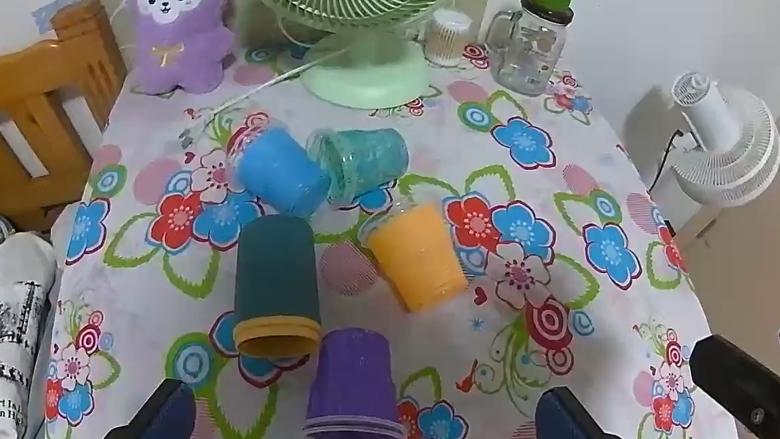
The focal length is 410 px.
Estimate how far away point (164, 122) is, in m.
0.456
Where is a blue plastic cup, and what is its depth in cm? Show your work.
Position in the image: (271, 165)
Edges: (245, 138), (316, 209)
Apparent size = sqrt((316 - 245)**2 + (209 - 138)**2) = 100 px
Actual size ~ 9.4 cm
Depth = focal length * actual size / apparent size = 410 * 9.4 / 100 = 38.5 cm
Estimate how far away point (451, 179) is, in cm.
43.3
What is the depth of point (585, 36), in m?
0.579
